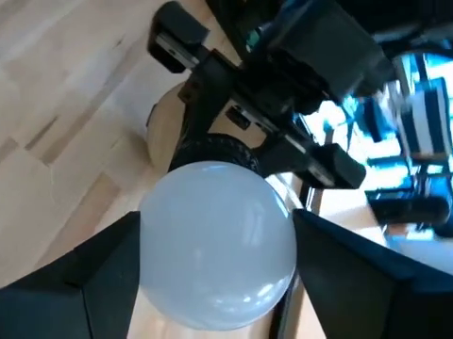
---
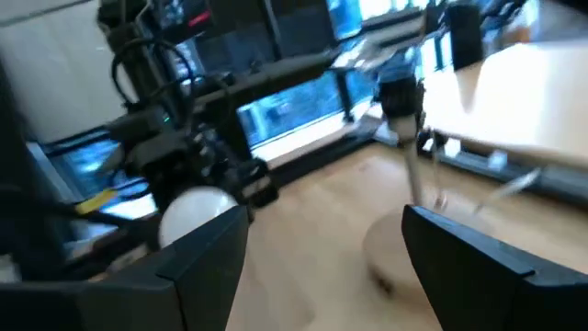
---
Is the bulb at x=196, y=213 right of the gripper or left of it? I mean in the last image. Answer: I'd say left.
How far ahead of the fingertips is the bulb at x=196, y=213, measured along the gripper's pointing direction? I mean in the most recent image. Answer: 9.3 cm along the approach axis.
